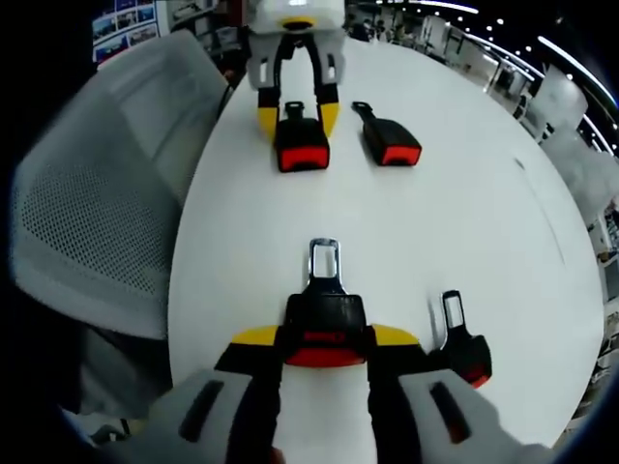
Q1. I want to know how far the spot at <221, 217> is from the camera.
A1. About 16.5 cm.

Q2. does the spot at <387, 256> sit closer to the lens than the spot at <381, 93> does
(Y/N)
A2. Y.

Q3. I'd like the distance from the camera to the spot at <470, 337>.
A3. About 10.3 cm.

Q4. the camera and the spot at <282, 376> less than 5 cm apart? (Y/N)
A4. N.

Q5. Measure how far the spot at <381, 93> and the spot at <318, 67> are from each other.
A5. About 23.4 cm.

Q6. what depth is the spot at <318, 67> at
A6. About 14.9 cm.

Q7. If I'm looking through this camera, how far away is the spot at <400, 323>?
A7. About 13.0 cm.

